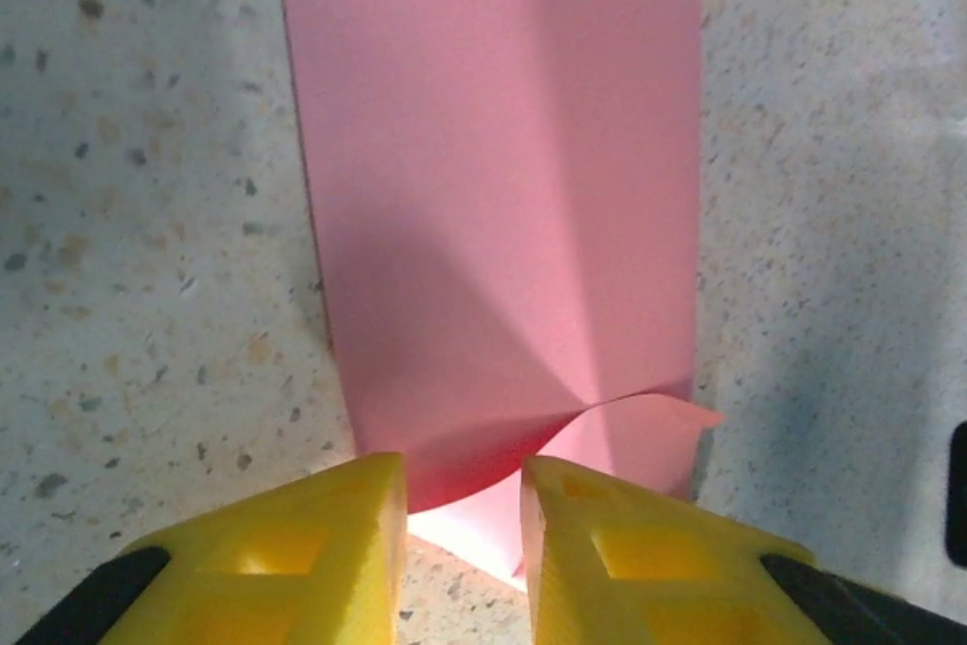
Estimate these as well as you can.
Input: Would moving the gripper 30 mm in its pointing direction leave it still before the pink sheet located at [494, 36]?
Options: No | Yes
Output: Yes
Input: how far to strafe and how far to raise or lower to aim at the pink sheet located at [494, 36]
Options: right by 5 mm, up by 58 mm | right by 5 mm, down by 58 mm
Output: right by 5 mm, up by 58 mm
